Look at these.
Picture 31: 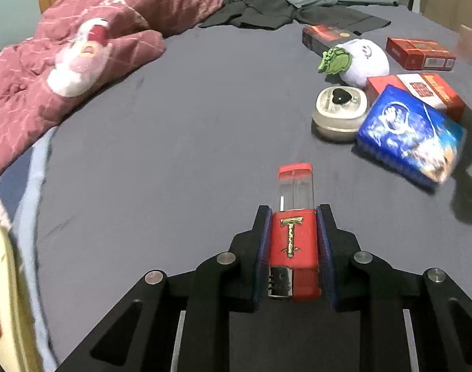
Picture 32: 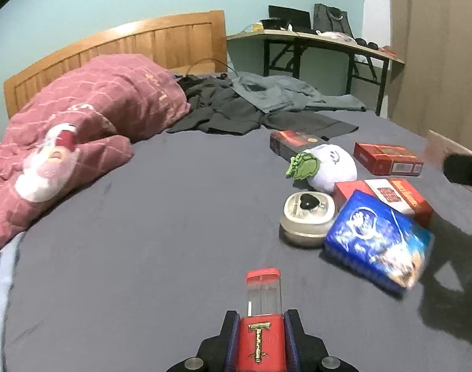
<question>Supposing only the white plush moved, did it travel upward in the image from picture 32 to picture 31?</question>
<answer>Yes</answer>
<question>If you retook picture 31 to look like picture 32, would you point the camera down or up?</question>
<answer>Up</answer>
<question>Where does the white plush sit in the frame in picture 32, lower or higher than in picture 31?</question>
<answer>Lower</answer>
